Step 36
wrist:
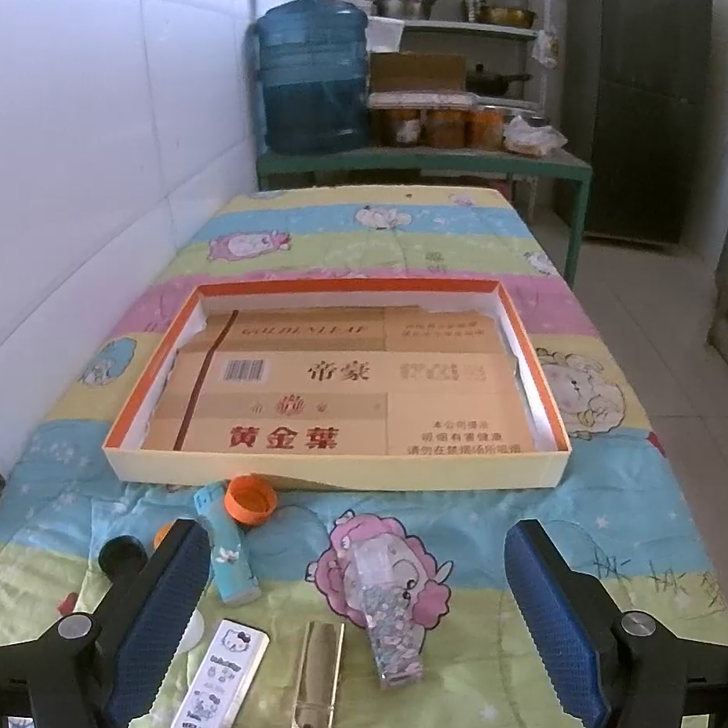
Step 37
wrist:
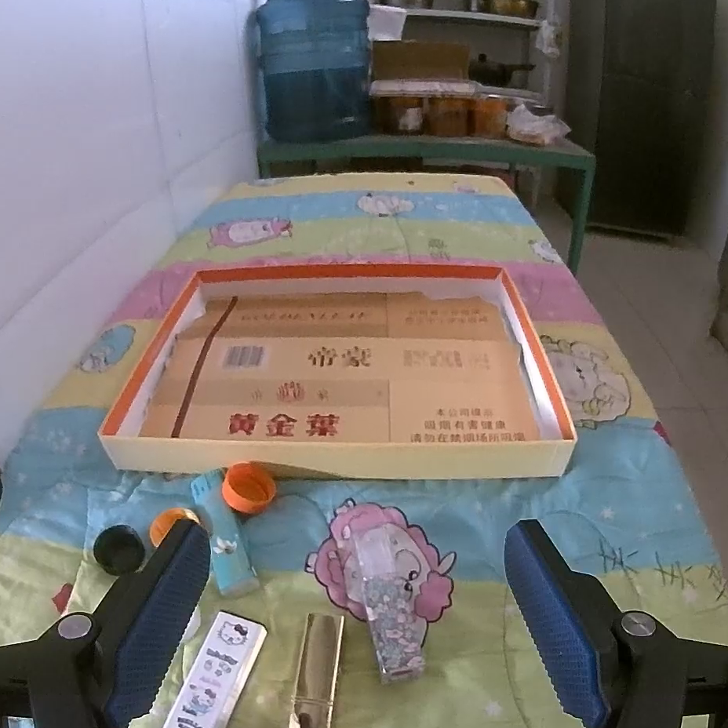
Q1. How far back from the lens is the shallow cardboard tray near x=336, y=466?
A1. The depth is 28.4 centimetres.

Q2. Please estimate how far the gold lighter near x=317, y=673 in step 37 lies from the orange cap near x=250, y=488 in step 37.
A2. That's roughly 11.5 centimetres.

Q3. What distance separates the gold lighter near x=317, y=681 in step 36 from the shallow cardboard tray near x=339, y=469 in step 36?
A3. I'd say 12.4 centimetres.

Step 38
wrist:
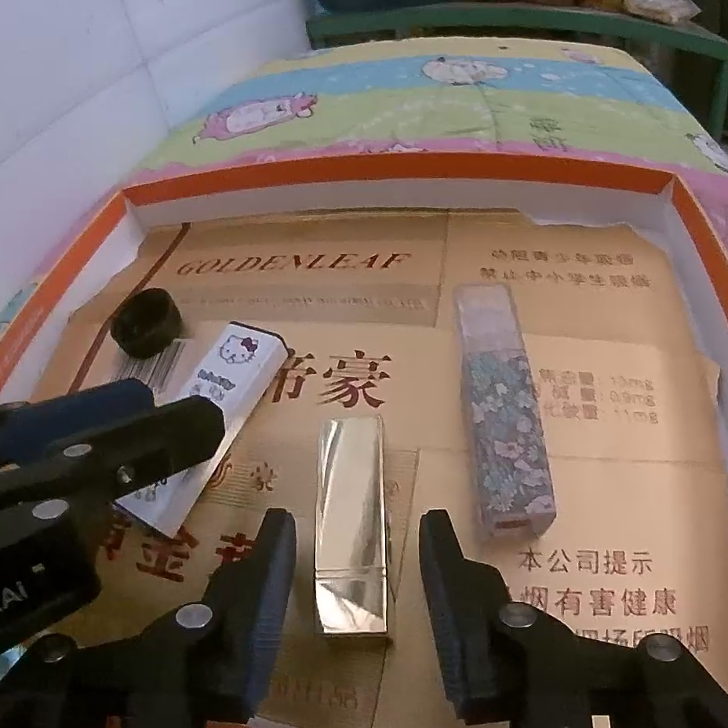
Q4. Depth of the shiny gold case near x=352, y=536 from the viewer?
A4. Roughly 11.6 centimetres from the viewpoint.

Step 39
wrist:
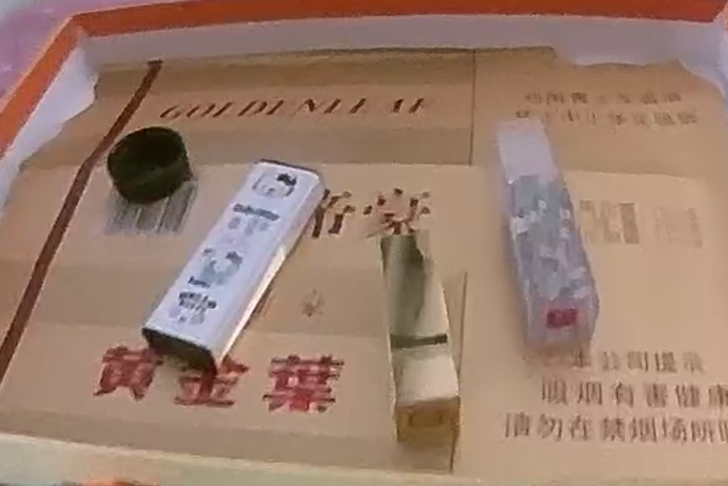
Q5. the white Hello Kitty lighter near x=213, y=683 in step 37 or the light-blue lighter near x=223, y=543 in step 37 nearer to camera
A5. The white Hello Kitty lighter is closer.

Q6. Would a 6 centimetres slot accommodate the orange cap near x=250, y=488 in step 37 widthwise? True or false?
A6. True.

